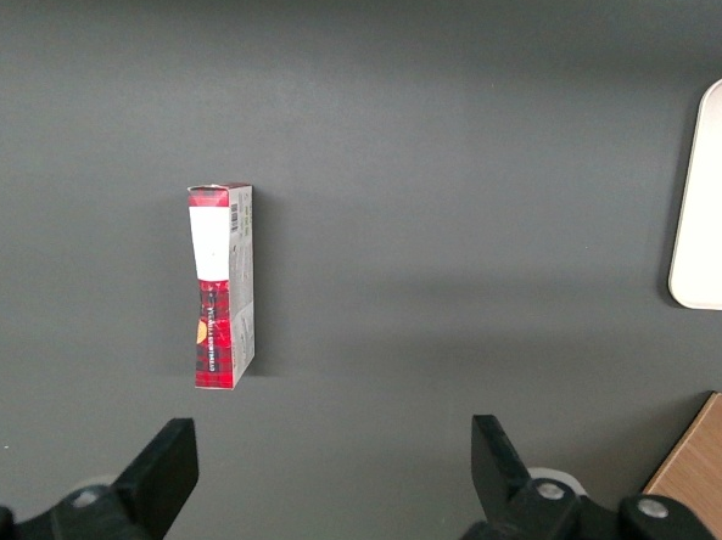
I'm checking: the red-and-white carton located at (220, 285) further than 81 centimeters from the camera?
no
Answer this for the image: point (350, 535) closer to the camera than point (100, 203)?
no
Estimate the camera's range to point (314, 510). Use cm. Number only.
60.1
Point (156, 155) is how far from the camera, in cm? Number only.
51.4
Tell me the distance from the viewpoint to point (634, 33). Use cm. Number only.
48.8
What is the distance between the camera and point (654, 116), in cm? Number only.
50.5
Estimate depth: point (84, 275). Use cm. Number only.
54.1
